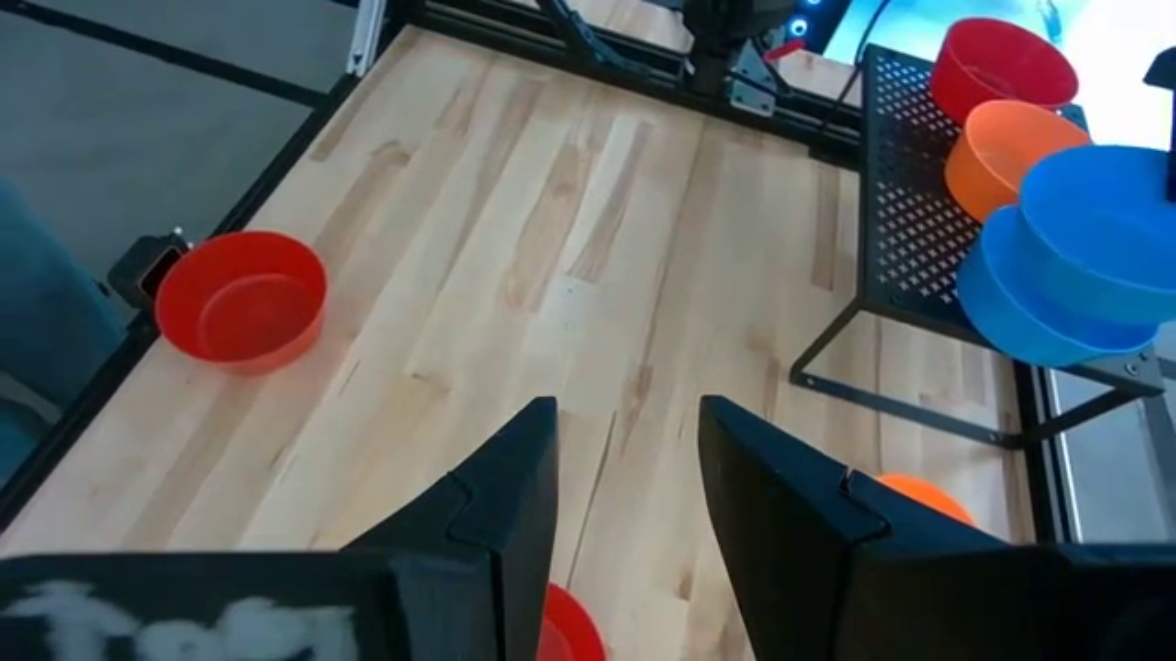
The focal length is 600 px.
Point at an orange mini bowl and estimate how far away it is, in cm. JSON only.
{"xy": [1015, 131], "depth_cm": 46.8}
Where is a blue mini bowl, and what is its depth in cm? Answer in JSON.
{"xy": [1048, 336], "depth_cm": 35.2}
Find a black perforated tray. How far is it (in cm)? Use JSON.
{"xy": [915, 232], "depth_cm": 45.5}
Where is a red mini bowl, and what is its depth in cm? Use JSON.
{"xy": [243, 291], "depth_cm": 49.2}
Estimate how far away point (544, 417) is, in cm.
9.6
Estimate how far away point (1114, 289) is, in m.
0.336
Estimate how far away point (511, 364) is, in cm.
50.0
